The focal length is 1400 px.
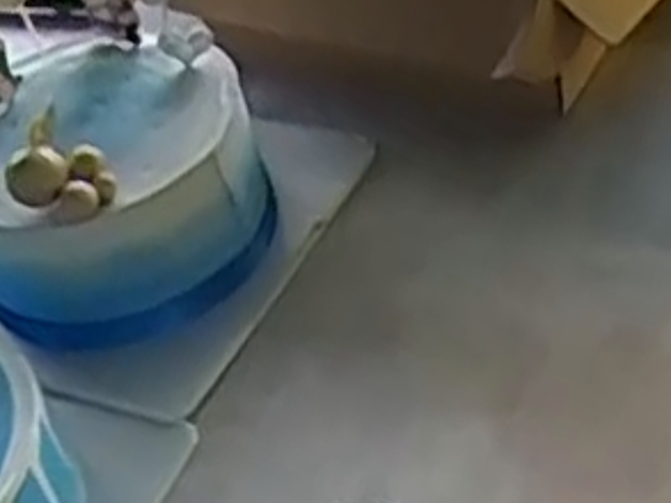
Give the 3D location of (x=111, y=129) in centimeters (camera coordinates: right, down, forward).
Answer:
(-14.5, -8.0, 92.4)

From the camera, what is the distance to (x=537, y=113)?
94.4 centimetres

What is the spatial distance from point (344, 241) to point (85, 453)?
0.690ft

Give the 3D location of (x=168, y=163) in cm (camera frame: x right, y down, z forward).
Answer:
(-10.2, -5.4, 86.8)

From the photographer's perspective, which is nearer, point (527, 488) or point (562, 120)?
point (527, 488)

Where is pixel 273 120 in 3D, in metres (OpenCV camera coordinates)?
(-0.045, -0.096, 1.024)

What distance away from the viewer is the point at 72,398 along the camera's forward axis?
88.2 centimetres

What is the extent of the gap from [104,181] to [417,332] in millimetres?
211

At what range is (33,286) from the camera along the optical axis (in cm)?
92.6

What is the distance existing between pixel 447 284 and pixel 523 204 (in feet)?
0.26

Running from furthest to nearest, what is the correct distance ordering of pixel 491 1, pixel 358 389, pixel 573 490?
pixel 491 1
pixel 358 389
pixel 573 490

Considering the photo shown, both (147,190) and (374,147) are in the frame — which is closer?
(147,190)

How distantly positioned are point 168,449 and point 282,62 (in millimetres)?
308

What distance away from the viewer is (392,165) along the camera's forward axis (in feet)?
3.12

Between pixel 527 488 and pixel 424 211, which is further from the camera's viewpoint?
pixel 424 211

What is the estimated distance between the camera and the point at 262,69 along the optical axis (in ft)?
3.35

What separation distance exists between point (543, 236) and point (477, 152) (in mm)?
81

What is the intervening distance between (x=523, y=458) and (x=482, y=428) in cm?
3.4

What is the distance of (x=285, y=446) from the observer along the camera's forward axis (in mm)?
788

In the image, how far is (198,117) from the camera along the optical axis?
35.21 inches

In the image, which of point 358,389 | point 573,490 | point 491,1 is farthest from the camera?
point 491,1

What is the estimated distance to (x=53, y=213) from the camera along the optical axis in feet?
2.77

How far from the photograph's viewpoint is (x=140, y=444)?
2.786ft
